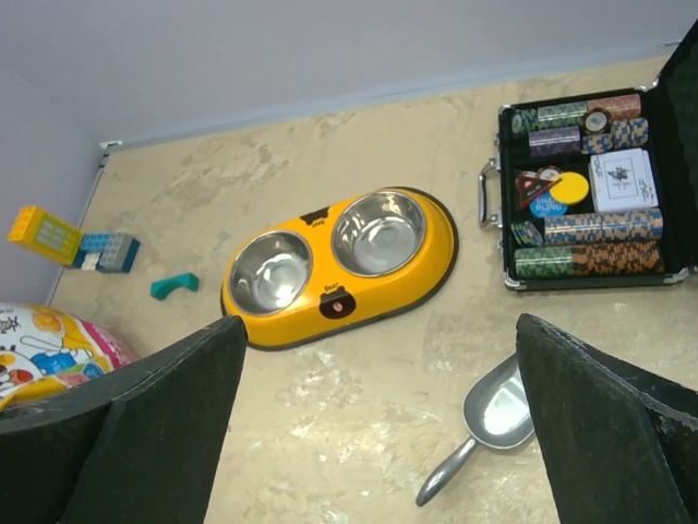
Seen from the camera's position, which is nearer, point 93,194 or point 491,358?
point 491,358

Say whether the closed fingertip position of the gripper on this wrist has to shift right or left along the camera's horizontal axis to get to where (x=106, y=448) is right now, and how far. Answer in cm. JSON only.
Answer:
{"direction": "left", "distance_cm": 4.7}

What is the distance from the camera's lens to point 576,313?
568mm

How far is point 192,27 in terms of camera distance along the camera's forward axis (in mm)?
797

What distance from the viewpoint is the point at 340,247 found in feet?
2.246

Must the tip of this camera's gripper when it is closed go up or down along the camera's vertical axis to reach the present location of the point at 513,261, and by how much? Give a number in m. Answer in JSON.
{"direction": "up", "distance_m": 0.029}

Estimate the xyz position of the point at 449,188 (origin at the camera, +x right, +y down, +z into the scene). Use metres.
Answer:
(0.155, -0.112, 0.718)

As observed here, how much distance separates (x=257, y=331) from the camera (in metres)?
0.684

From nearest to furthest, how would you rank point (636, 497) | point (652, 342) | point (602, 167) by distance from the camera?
point (636, 497) < point (652, 342) < point (602, 167)

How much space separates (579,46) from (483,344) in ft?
1.671

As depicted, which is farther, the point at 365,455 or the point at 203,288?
the point at 203,288

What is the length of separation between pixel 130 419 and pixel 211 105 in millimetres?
953

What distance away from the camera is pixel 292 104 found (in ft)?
2.990

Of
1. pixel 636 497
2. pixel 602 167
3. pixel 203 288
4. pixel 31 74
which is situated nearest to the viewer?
pixel 636 497

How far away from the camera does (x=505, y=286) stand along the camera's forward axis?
0.616 m

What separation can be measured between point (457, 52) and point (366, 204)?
309 millimetres

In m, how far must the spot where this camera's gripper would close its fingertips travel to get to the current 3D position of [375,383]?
0.492

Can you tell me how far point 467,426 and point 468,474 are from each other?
0.192 feet

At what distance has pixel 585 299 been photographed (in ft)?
1.876

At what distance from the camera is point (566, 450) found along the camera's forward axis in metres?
0.101

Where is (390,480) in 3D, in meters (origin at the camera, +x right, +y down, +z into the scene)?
(0.051, 0.262, 0.559)

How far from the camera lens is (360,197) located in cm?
70.3

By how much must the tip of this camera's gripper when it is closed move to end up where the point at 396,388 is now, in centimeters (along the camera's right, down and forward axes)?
(5.4, 13.5, 46.0)

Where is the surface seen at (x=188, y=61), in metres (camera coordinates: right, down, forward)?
(-0.283, -0.354, 0.860)

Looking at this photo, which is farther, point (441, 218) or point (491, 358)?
point (441, 218)

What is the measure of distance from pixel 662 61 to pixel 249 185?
2.302 feet

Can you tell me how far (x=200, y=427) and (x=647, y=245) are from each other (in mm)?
570
